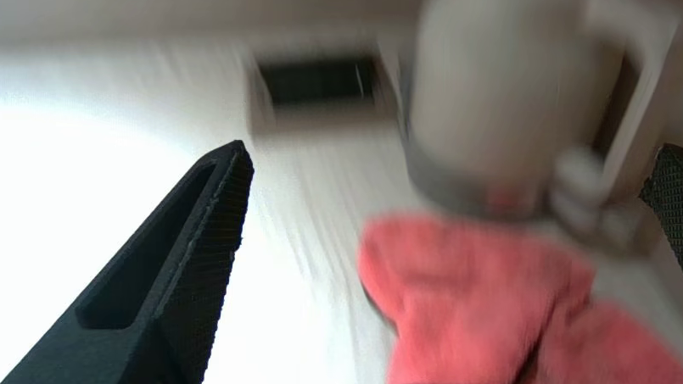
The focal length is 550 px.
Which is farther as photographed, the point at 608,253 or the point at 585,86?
the point at 608,253

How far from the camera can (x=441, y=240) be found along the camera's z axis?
353 millimetres

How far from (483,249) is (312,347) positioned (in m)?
0.123

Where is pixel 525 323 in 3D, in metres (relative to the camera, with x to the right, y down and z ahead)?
(0.103, 0.074, 0.295)

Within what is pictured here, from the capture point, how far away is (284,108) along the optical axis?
0.515 m

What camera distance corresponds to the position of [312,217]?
42.3 centimetres

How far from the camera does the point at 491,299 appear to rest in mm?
310

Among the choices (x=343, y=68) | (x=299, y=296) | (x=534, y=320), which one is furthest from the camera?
(x=343, y=68)

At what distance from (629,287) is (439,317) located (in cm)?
15.5

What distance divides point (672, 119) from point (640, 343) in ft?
0.471

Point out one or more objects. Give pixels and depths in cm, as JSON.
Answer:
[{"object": "cloth", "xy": [512, 333], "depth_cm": 29.4}]

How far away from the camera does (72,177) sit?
1.509 ft

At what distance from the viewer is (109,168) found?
0.466 m

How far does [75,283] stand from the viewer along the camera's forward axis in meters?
0.388

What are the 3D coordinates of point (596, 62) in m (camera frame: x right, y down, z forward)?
(0.150, -0.077, 0.305)

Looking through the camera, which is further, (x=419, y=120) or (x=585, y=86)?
(x=419, y=120)

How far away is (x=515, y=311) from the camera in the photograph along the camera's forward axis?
0.298m

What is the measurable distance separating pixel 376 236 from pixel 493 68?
0.444 ft
